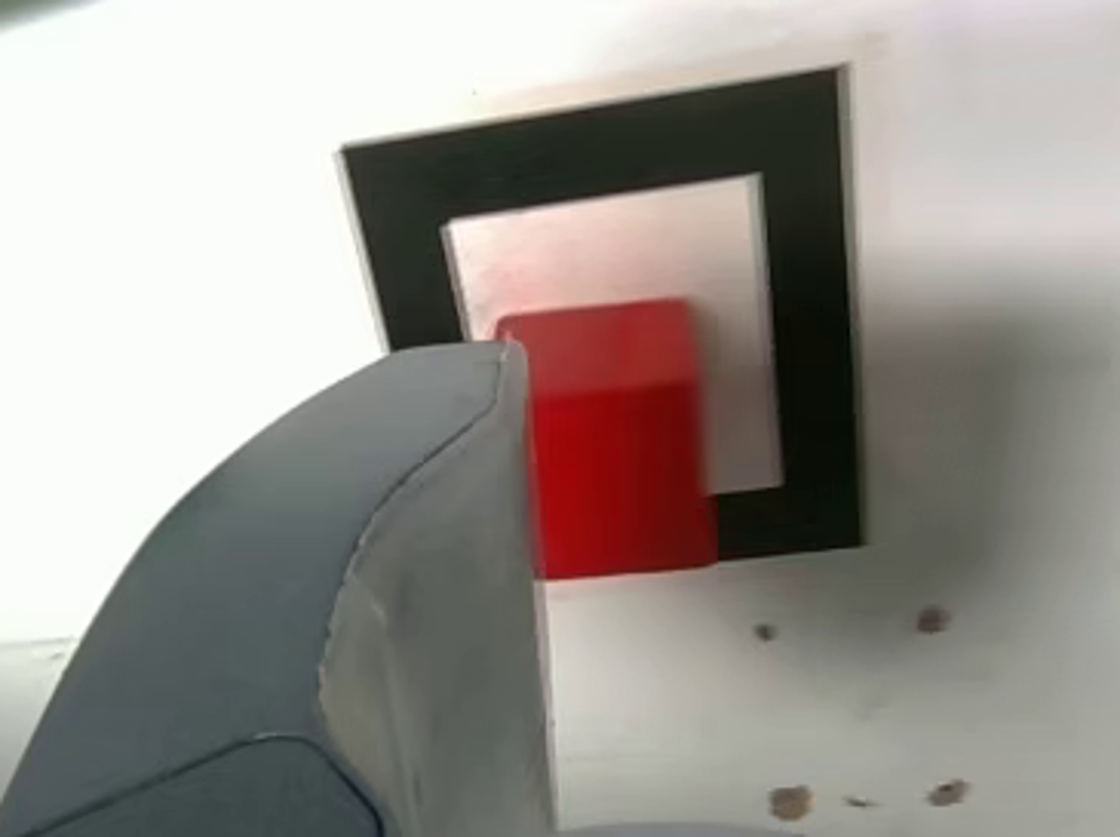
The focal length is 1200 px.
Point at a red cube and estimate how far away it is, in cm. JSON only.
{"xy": [615, 369], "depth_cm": 21.8}
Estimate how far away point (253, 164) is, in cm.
23.7
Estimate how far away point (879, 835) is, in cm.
31.1
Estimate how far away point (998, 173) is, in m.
0.23
